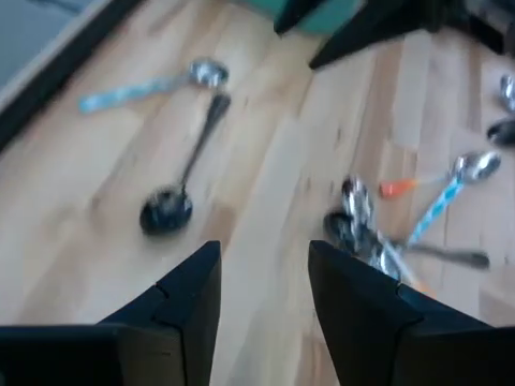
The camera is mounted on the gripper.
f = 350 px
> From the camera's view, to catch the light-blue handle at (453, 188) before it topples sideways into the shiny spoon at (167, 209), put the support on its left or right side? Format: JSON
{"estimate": "left"}
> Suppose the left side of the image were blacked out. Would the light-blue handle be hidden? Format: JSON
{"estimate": "no"}
